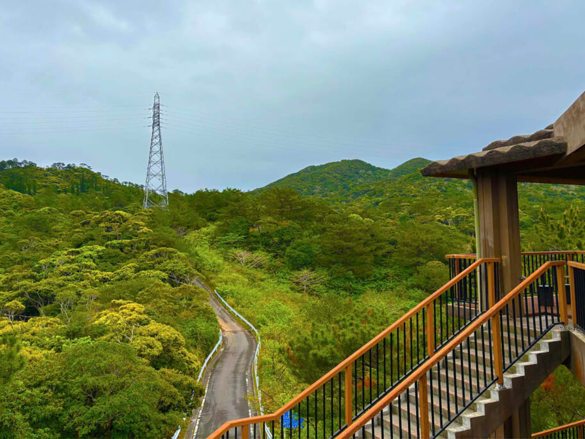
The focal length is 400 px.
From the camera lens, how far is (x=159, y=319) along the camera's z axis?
48.7ft

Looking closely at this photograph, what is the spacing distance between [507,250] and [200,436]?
392 inches

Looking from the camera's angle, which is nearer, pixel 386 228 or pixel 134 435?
pixel 134 435

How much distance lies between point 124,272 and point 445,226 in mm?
22072

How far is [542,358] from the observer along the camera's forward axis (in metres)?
3.95

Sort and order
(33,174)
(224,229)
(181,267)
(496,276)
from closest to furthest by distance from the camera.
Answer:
1. (496,276)
2. (181,267)
3. (224,229)
4. (33,174)

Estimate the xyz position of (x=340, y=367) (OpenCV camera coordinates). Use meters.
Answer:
(0.50, 1.54, 4.20)

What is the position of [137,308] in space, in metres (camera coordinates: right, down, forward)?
(-5.41, 3.12, 14.06)

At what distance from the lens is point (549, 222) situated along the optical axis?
12.4 m

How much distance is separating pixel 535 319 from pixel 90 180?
5759 centimetres

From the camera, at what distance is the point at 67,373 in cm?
1022

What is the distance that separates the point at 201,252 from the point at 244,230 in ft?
12.6

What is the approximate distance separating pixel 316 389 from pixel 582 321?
2.71 m

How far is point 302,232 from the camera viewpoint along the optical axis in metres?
28.5

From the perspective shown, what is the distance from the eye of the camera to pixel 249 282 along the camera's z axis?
24341mm

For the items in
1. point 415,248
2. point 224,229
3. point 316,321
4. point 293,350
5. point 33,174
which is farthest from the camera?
point 33,174

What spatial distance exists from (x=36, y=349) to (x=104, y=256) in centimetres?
1039

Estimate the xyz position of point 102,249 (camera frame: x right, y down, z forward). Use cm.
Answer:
(-1007, 157, 2130)

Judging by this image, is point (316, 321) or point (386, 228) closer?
point (316, 321)

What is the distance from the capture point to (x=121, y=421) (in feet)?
31.5

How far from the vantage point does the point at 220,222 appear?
33.3 m

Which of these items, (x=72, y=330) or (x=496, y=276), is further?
(x=72, y=330)

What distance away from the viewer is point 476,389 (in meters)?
3.91
